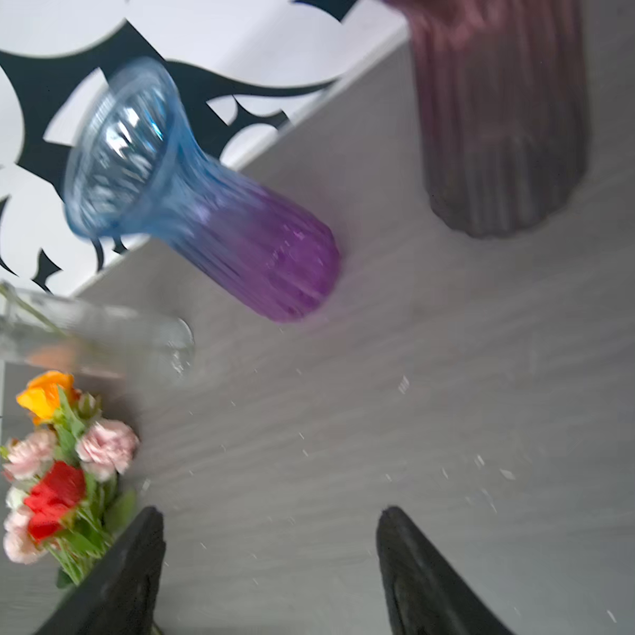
### Which word wrongly describes where the vase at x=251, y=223 is relative to the green leaf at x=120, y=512, right or left?
left

### Would choosing the vase be an error if the request was for whichever of the vase and the green leaf is further right in the image?
no

### If the camera focused exactly on the green leaf, would the vase be blurred because it lies behind the focus or in front of the focus?
in front of the focus

